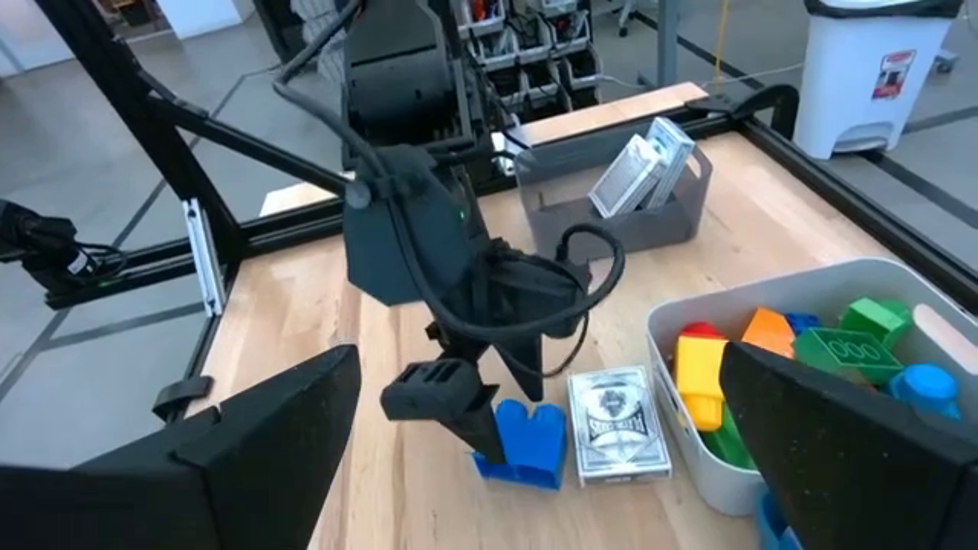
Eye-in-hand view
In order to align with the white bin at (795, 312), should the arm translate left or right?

right

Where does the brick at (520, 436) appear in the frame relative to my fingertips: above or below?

below

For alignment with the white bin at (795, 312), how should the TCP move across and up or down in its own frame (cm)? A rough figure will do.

right 23 cm, down 11 cm

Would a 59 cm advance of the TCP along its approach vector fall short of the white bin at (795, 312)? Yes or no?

no

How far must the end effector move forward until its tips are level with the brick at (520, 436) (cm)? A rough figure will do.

approx. 21 cm

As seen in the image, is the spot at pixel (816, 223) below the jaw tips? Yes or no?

no

